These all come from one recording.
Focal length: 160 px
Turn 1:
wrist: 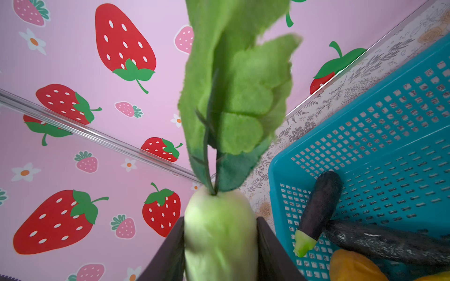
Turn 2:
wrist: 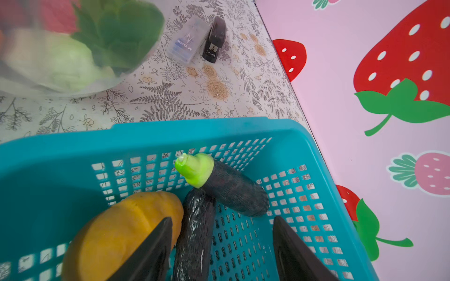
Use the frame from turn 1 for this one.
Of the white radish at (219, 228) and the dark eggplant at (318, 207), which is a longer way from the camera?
The dark eggplant.
